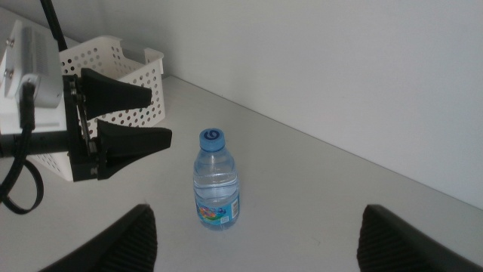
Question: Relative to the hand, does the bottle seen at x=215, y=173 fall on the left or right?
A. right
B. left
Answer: B

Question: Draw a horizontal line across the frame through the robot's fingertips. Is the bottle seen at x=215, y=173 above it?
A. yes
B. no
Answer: A

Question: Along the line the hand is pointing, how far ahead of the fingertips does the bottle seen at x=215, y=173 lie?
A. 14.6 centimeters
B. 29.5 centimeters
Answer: B

